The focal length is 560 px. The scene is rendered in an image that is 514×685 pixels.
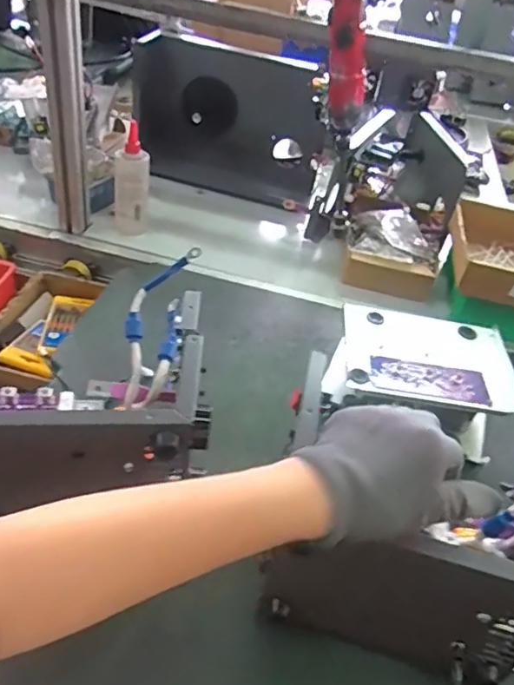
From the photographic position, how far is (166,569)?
32.7cm

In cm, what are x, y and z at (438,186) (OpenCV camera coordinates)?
(33.5, -29.0, 103.9)

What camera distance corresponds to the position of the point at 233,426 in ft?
2.133

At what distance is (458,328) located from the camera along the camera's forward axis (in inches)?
28.64

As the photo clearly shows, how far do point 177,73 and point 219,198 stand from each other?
0.236 m

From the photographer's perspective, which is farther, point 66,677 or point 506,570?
point 66,677

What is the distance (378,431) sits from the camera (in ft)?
1.210

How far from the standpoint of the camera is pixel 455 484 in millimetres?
372

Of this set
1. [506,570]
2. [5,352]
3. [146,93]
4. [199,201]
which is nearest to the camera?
[506,570]

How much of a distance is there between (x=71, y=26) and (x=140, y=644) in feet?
2.366

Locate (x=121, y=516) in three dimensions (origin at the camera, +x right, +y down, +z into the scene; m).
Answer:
(-0.075, 0.097, 0.313)

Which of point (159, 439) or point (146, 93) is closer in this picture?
point (159, 439)

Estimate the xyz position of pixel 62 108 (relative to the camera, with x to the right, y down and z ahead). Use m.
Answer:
(-0.286, -0.346, 0.815)

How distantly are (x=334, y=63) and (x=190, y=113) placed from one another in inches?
18.24

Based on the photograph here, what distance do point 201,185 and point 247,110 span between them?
16.3 cm

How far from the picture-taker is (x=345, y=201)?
1030mm

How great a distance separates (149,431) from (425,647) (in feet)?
0.900

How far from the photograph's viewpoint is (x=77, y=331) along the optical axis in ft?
2.467

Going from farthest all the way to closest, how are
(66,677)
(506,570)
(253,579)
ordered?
(253,579), (66,677), (506,570)

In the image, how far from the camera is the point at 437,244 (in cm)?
94.9

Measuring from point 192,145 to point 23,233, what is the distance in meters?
0.356

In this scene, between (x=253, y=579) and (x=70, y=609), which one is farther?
(x=253, y=579)

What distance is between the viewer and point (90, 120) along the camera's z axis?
3.558ft
